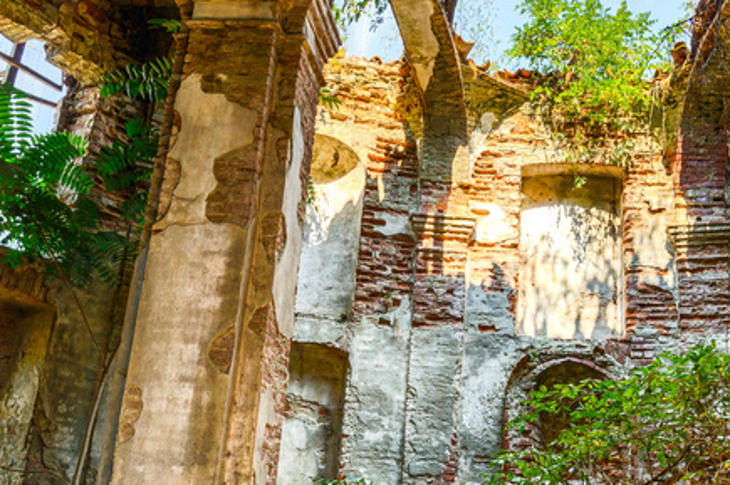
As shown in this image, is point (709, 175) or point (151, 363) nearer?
point (151, 363)

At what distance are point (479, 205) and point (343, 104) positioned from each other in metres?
2.04

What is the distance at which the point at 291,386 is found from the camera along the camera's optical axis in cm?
985

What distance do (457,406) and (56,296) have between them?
4.10 meters

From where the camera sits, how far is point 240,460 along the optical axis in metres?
4.48

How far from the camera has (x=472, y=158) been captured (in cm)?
1048

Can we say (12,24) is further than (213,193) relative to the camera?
Yes

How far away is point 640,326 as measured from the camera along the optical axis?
9.60 meters

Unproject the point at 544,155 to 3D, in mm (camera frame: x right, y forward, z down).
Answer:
(2223, 10458, -1070)

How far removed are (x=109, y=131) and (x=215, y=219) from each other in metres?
4.85

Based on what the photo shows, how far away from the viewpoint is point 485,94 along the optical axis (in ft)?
34.9

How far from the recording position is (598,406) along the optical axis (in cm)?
541

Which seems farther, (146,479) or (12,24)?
(12,24)

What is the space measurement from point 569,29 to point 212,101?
6223 mm

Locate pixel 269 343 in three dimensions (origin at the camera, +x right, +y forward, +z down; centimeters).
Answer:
(-49, 474, 54)

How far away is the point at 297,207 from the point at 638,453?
2864 millimetres

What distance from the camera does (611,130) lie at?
34.2ft

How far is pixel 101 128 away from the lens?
9.20 m

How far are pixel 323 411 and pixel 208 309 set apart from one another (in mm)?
5349

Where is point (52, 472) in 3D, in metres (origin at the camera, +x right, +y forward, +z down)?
(-2.71, 8.21, 2.06)

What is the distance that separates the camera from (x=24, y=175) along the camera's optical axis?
7651 millimetres
